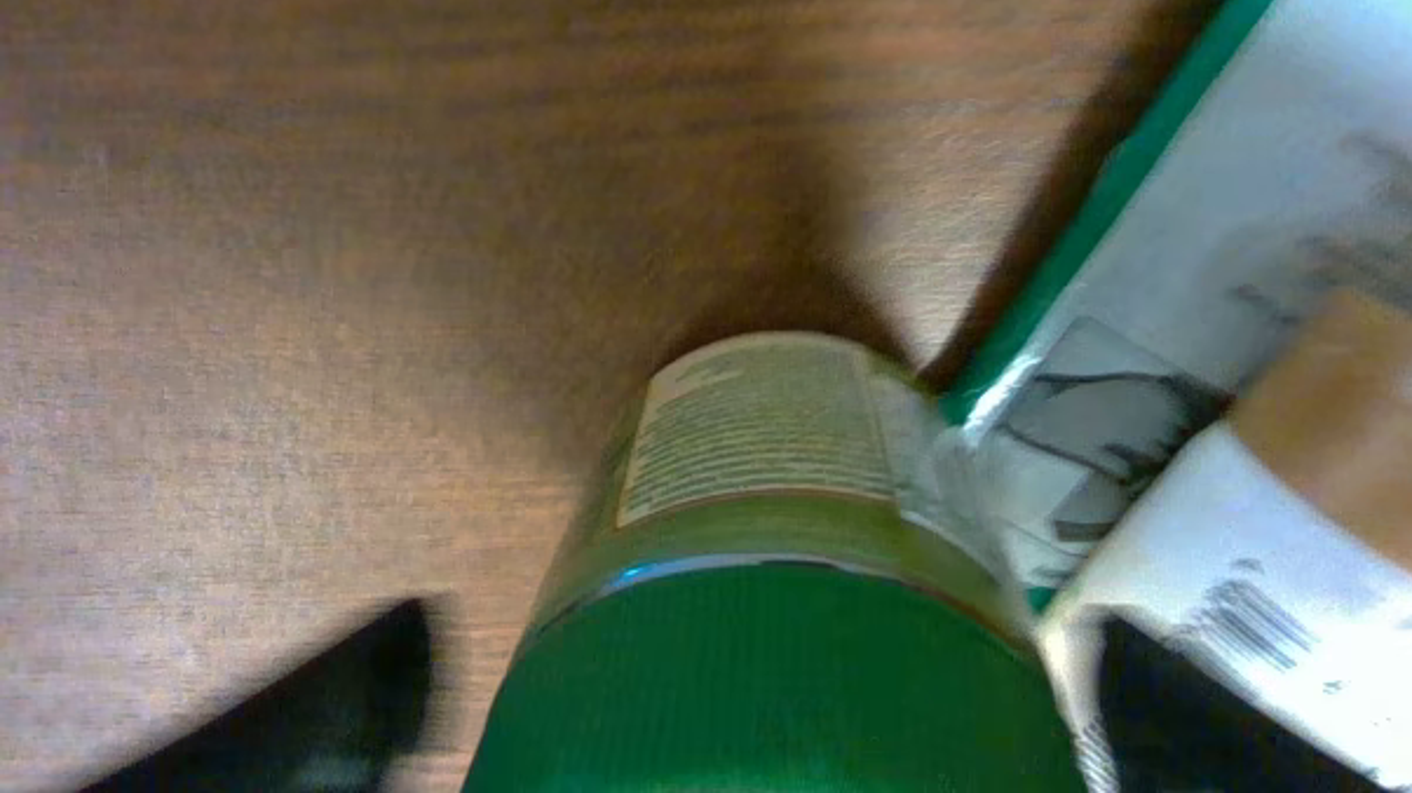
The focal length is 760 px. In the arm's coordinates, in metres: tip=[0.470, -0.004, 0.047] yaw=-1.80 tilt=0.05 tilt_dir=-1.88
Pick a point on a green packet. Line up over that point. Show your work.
Green packet: at (1300, 181)
Going straight down, the gripper lands at: (731, 433)
Gap right in the picture ≈ 0.085 m
Gap up in the picture ≈ 0.050 m
Picture right, in the arm's axes = (cos(yaw), sin(yaw)) = (cos(-1.80), sin(-1.80)) = (-0.227, -0.974)
Picture up, in the arm's axes = (-sin(yaw), cos(yaw)) = (0.974, -0.227)
Move = gap right × picture right + gap up × picture up = 0.085 × (-0.227, -0.974) + 0.050 × (0.974, -0.227) = (0.029, -0.094) m
Target = tip + move = (0.470, -0.004) + (0.029, -0.094) = (0.499, -0.098) m
Length of the move = √(0.029² + (-0.094)²) = 0.098 m
Lined up to begin with (within 0.02 m)? 0.098 ≥ 0.02, so no
